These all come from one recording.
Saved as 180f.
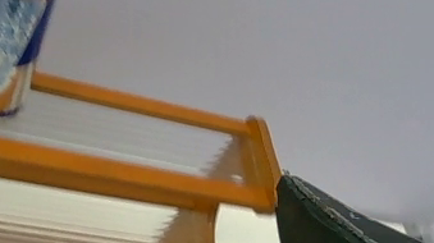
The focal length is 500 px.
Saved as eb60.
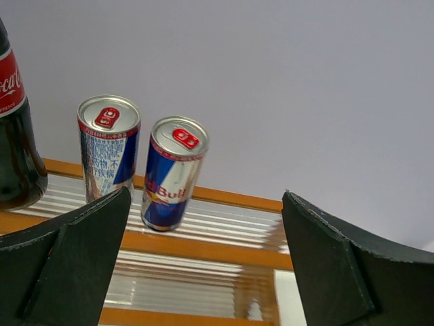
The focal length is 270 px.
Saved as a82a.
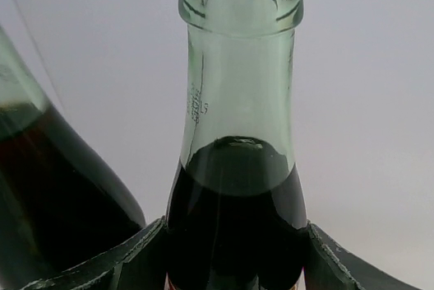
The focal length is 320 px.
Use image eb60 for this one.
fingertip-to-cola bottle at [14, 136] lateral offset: 17.2 cm left
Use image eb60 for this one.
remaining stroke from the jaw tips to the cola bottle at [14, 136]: 8.2 cm
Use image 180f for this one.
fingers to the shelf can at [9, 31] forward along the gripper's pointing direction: 17.3 cm
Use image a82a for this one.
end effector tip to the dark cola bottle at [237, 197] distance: 4.9 cm
